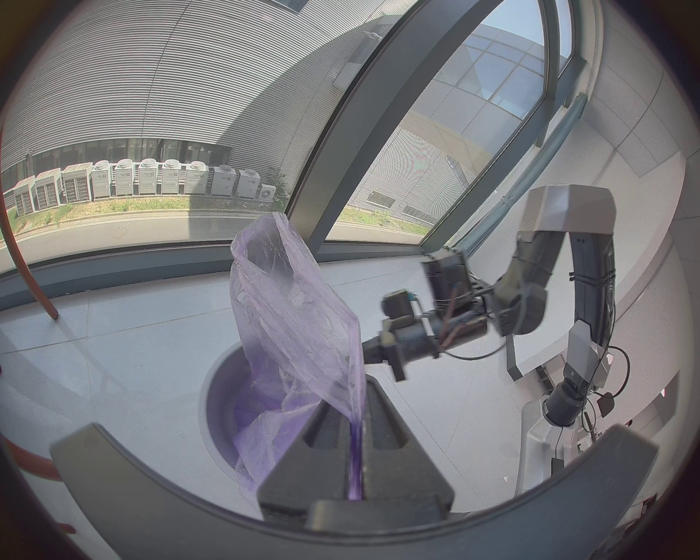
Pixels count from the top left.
Ranking pixel column 345, row 269 and pixel column 466, row 298 by distance from the camera, which comes out farther?
Answer:
pixel column 345, row 269
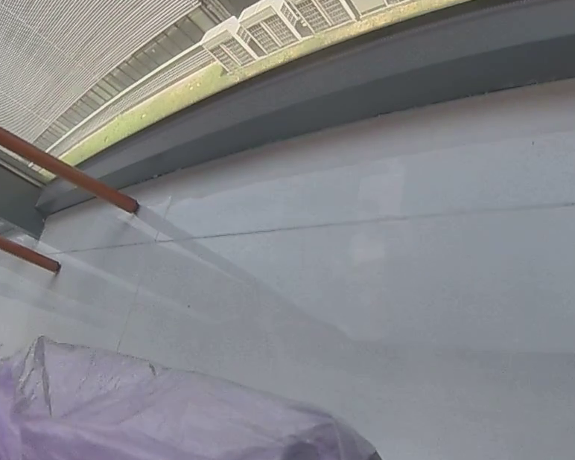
Ranking pixel column 63, row 243 and pixel column 191, row 129 by distance from the camera, which comes out farther?
Answer:
pixel column 63, row 243
